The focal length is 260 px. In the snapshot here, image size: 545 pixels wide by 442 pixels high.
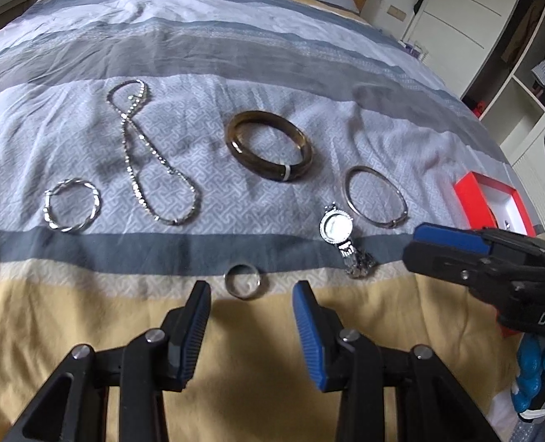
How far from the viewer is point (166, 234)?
0.445 feet

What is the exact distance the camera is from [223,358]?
10.8 centimetres

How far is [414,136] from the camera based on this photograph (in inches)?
11.80

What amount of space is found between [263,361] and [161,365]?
0.063 m

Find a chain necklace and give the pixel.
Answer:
[131, 147]

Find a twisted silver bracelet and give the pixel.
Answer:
[71, 227]

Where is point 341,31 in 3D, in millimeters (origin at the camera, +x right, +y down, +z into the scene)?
(218, -557, 584)

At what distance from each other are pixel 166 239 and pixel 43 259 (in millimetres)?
76

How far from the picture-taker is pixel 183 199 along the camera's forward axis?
0.150 meters

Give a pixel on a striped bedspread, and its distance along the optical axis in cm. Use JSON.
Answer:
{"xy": [47, 314], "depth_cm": 8.5}

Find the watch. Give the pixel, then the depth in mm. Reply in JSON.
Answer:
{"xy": [335, 227], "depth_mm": 177}

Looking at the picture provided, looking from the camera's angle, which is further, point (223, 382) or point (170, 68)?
point (170, 68)

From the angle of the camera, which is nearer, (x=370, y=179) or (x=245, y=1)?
(x=370, y=179)

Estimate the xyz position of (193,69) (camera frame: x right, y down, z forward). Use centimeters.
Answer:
(-8.2, -16.5, 23.3)

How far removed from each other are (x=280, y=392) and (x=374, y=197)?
17.1 cm

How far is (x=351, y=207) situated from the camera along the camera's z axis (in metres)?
0.197

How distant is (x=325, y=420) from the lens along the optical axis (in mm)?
103

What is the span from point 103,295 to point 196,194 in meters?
0.083

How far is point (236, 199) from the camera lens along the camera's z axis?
162 millimetres

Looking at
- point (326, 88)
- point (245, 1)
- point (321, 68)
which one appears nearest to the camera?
point (326, 88)

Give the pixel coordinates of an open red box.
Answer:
(481, 186)

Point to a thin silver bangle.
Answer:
(373,221)

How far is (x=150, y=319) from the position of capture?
0.108 metres
